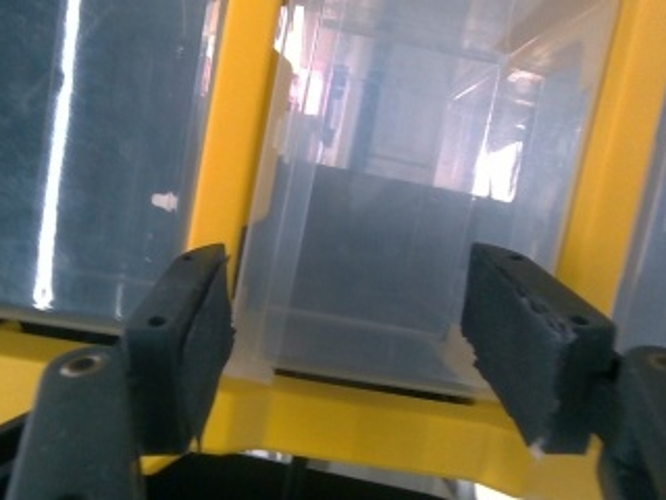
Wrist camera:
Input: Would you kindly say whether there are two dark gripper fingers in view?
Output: Yes, there are.
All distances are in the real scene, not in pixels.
Input: How far is it from the spot at pixel column 573, row 257 over to the spot at pixel column 109, row 186?
Output: Approx. 116 millimetres
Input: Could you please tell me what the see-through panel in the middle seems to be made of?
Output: Clear plastic
Input: quick q: the spot near column 248, row 167 under 42 millimetres from the cam?
Output: No
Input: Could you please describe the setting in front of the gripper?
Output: The gripper is in front of a yellow frame holding clear, shiny panels or bins.
Input: Report the point-to-point distance between the spot at pixel column 542, row 161 and the spot near column 248, row 167.
Output: Approx. 77 millimetres
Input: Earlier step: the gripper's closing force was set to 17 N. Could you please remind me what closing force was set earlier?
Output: 17 N
